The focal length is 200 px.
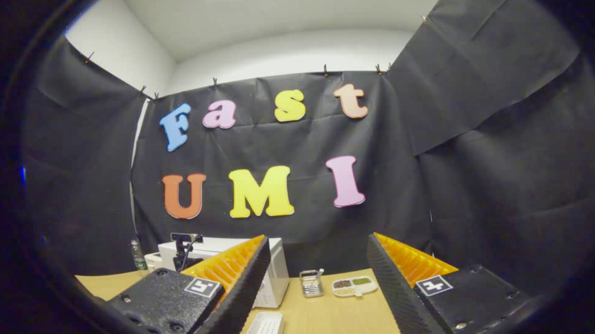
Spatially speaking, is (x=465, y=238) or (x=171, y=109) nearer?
(x=465, y=238)

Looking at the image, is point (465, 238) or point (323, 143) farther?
point (323, 143)

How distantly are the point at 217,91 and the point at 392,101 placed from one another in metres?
1.259

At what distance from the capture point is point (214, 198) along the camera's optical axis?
1074 mm

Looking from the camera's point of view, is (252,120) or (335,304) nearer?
(335,304)

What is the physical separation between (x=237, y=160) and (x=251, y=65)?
1428mm

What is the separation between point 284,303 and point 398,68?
1603 mm

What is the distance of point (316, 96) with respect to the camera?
1.260 metres

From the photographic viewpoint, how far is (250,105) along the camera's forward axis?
125.3 cm

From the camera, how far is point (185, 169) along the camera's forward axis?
1127 millimetres

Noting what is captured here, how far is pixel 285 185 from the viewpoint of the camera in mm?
1092

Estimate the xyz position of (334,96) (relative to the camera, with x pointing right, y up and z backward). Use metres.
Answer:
(0.247, 0.537, -1.239)

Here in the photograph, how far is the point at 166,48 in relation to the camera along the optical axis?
6.243 feet

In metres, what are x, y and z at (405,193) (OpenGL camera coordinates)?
(0.606, -0.176, -0.987)

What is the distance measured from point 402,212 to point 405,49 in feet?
3.853

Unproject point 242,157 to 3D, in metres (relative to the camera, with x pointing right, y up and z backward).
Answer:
(-0.330, 0.060, -1.149)

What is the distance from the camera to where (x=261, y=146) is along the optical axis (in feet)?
3.828

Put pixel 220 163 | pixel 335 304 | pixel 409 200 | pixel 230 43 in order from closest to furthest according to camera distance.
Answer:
pixel 335 304, pixel 409 200, pixel 220 163, pixel 230 43

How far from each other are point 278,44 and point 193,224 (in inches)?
91.00

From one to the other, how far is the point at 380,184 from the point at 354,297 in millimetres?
714

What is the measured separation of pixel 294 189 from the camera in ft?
3.553

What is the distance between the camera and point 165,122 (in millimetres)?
1218

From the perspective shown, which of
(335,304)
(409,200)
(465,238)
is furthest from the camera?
(409,200)
